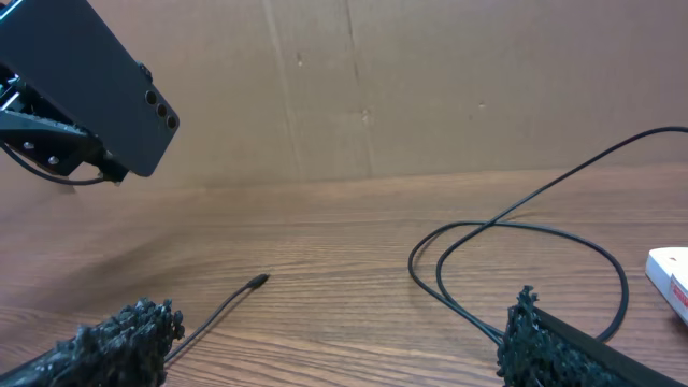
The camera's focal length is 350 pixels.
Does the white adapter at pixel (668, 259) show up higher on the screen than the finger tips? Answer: yes
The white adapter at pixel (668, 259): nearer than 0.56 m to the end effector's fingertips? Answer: yes
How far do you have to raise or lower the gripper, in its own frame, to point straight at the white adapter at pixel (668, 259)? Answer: 0.112 m down
